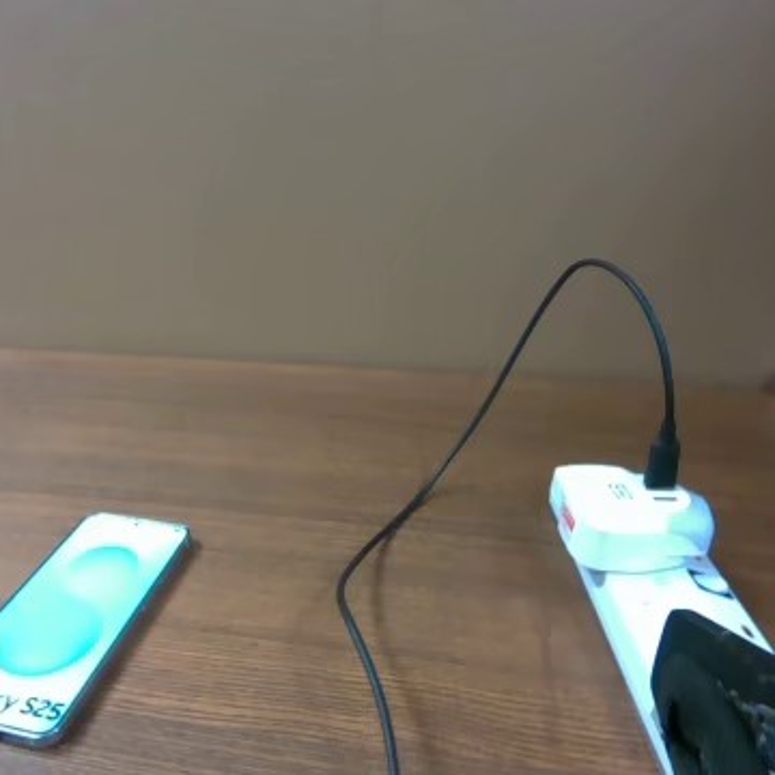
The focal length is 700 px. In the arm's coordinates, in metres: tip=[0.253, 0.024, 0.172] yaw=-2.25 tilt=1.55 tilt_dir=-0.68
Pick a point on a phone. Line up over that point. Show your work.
Phone: pixel (61, 623)
Going straight down, the gripper lands: below the picture
Gap right in the picture ~ -0.126 m
Gap up in the picture ~ 0.186 m
Picture right, in the arm's axes = (cos(yaw), sin(yaw)) = (cos(-2.25), sin(-2.25)) = (-0.628, -0.778)
Picture up, in the arm's axes = (-sin(yaw), cos(yaw)) = (0.778, -0.628)
Move = gap right * picture right + gap up * picture up = -0.126 * (-0.628, -0.778) + 0.186 * (0.778, -0.628) = (0.224, -0.019) m
New position = tip + move = (0.253, 0.024) + (0.224, -0.019) = (0.477, 0.005) m
Length of the move = sqrt(0.224**2 + (-0.019)**2) = 0.225 m
Lined up already (within 0.02 m)? 0.225 >= 0.02, so no
